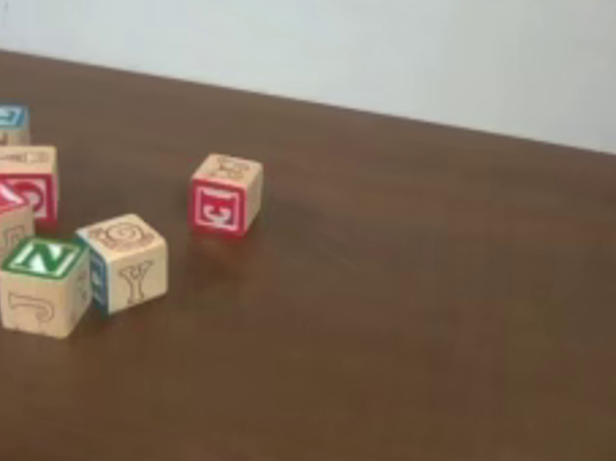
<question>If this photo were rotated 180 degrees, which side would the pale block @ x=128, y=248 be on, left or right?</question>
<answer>Right</answer>
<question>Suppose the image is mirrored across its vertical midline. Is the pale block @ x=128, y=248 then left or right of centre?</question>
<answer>Right</answer>
